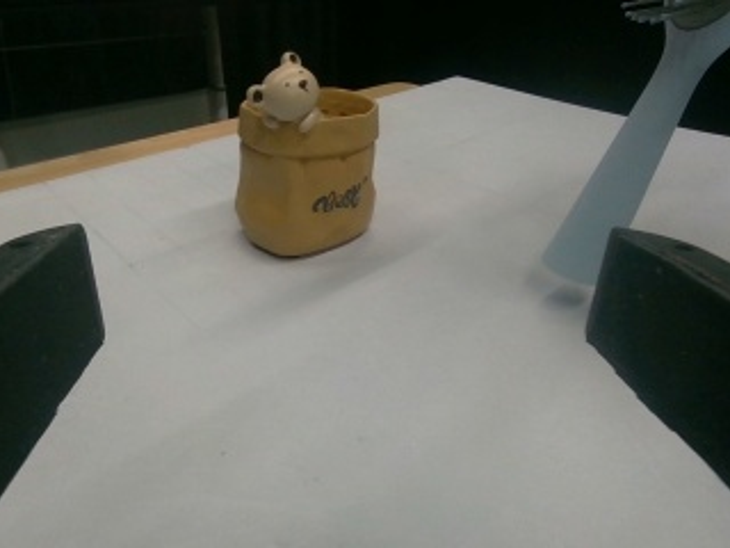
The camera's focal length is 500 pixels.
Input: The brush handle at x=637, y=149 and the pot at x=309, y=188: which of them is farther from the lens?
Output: pot
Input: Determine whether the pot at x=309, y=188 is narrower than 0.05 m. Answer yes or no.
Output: No.
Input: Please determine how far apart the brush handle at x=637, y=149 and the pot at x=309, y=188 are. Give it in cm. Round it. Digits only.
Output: 15
